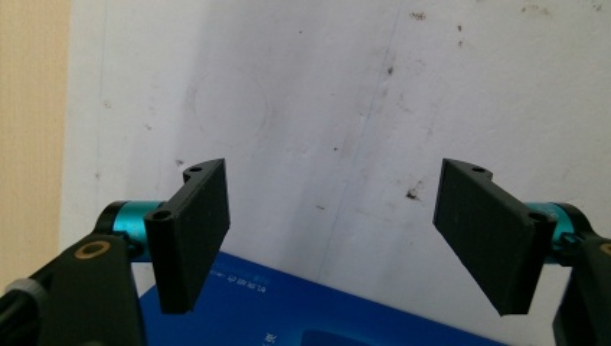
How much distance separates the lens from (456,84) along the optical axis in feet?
0.575

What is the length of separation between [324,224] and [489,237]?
130mm

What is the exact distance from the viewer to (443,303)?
0.206m

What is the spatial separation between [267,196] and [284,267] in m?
0.052

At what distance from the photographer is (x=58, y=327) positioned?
48mm

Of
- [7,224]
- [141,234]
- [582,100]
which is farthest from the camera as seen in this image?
[7,224]

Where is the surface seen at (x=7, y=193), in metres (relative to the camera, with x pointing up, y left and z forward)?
(-0.016, 0.239, 0.250)

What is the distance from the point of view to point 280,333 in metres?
0.163

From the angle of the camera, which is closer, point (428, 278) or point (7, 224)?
point (428, 278)

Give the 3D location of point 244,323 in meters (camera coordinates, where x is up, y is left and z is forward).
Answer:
(-0.079, 0.032, 0.164)

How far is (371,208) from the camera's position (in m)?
0.199

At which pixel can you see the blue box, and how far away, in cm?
(288, 309), 18.3 cm

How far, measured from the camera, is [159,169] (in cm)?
21.9

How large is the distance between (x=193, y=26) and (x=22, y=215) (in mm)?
211

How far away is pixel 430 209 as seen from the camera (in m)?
0.194

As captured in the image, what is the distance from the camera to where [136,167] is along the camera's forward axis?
0.221 m

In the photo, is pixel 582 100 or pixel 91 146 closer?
pixel 582 100

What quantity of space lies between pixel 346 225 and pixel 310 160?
0.049m
